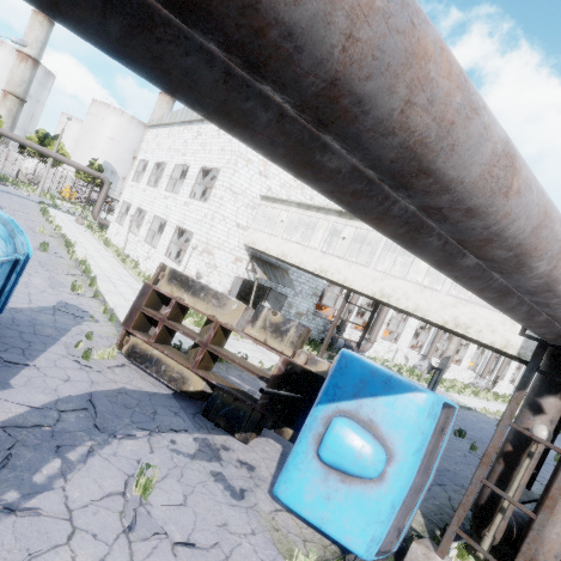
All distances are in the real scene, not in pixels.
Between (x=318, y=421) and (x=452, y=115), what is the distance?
19.0 ft

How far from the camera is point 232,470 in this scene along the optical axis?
7685 mm

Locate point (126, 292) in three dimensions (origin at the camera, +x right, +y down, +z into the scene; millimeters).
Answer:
(-7511, 597, 18303)

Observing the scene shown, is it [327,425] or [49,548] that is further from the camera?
[327,425]

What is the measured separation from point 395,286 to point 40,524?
41.0ft

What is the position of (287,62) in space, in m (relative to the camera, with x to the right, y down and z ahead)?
(0.02, -0.73, 1.30)

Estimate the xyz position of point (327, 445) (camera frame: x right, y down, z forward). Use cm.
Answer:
(73, 264, 609)

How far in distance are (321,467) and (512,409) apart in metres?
3.45

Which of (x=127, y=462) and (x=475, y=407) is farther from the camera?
(x=475, y=407)

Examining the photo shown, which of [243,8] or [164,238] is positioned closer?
[243,8]

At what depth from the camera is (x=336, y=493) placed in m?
6.12

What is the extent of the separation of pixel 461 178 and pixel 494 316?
37.2 ft

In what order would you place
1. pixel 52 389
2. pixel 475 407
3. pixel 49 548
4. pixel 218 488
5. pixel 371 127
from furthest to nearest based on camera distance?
1. pixel 475 407
2. pixel 52 389
3. pixel 218 488
4. pixel 49 548
5. pixel 371 127

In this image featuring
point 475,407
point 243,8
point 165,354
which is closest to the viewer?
point 243,8

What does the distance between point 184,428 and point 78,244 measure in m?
21.3

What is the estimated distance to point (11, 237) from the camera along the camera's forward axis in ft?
27.7

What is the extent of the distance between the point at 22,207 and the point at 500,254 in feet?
122

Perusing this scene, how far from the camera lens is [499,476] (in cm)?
726

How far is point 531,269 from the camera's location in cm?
276

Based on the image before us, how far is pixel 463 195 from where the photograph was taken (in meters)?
1.99

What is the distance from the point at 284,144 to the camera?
230 centimetres

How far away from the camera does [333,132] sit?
1.63m

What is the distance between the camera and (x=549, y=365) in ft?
23.7
